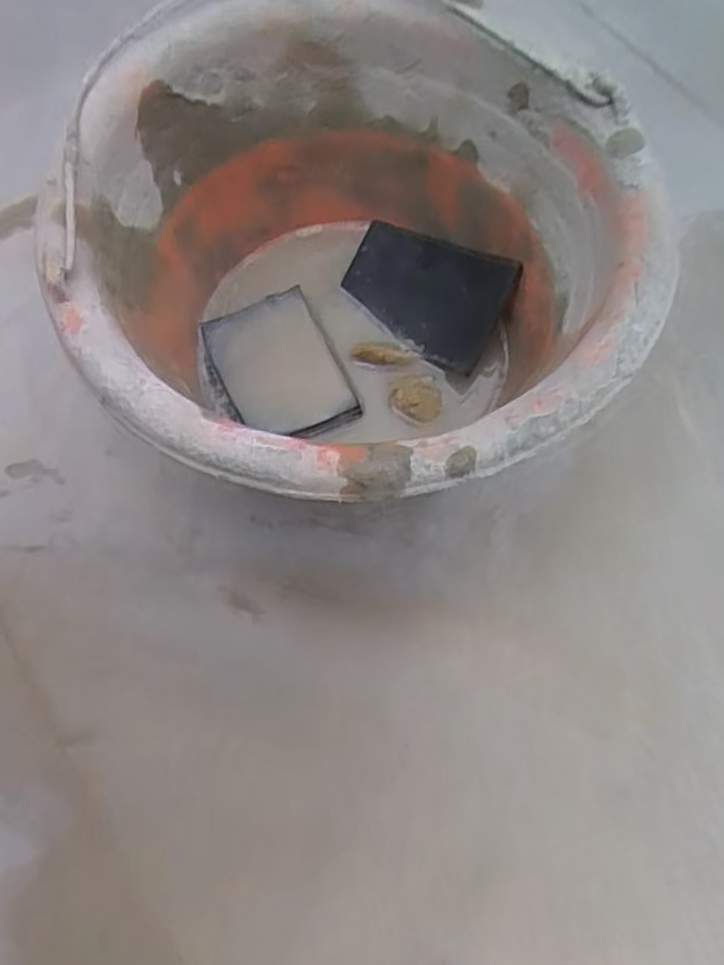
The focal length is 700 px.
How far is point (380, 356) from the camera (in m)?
0.385
